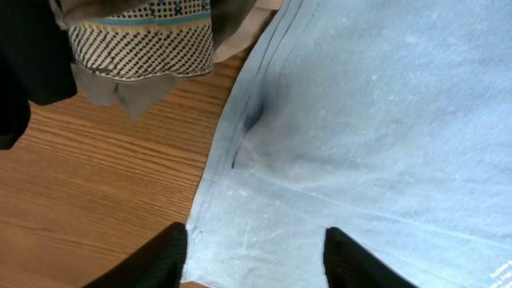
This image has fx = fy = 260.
### How far is the black garment at (38,81) displaced sideways from the gripper fingers, in inches?
left: 3.1 inches

### What forward distance along the approach axis separates the fingertips from the black garment at (38,81), in inches?
0.9 inches

### In the gripper's camera frame: up or down to point at the black garment at (38,81)?
up

